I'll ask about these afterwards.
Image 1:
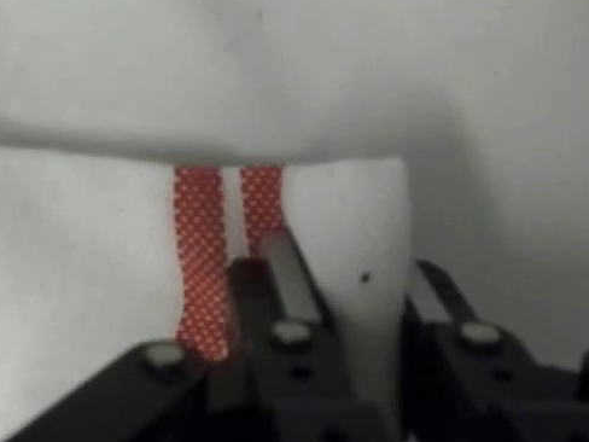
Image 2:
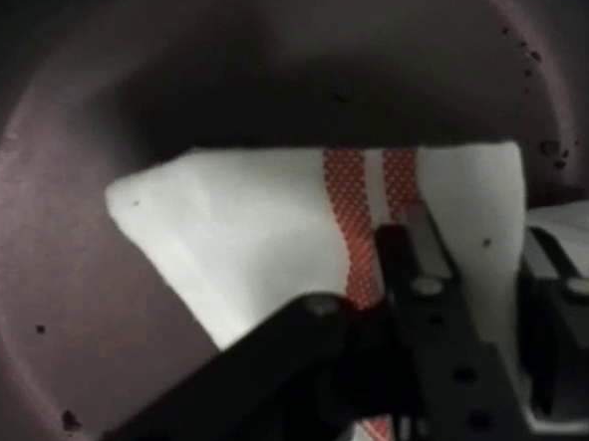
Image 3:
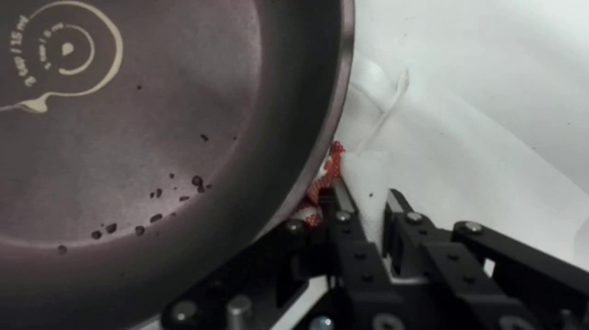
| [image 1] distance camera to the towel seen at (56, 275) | 177 mm |
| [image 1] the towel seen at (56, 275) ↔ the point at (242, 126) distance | 49 mm |
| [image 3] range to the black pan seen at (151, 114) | 201 mm |
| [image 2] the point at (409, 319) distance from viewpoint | 118 mm |
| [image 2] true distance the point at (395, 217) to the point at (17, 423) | 172 mm |
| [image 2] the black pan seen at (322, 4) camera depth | 252 mm |
